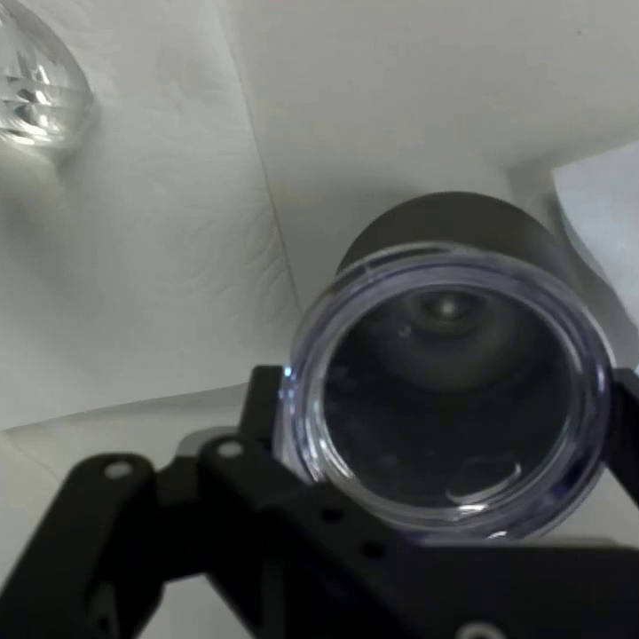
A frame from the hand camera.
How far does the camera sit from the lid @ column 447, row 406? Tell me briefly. 184 millimetres or so.
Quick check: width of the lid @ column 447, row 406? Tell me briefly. It measures about 78 millimetres.
